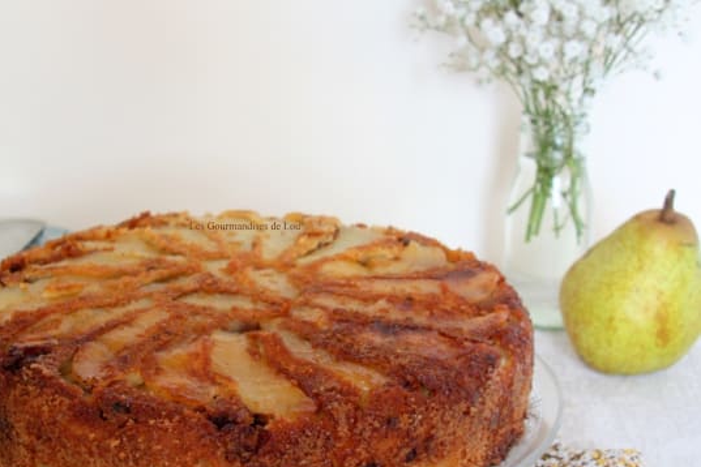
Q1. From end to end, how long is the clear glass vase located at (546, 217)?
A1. 118 mm

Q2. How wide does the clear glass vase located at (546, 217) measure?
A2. 47 mm

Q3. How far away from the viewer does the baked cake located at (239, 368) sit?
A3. 609 mm

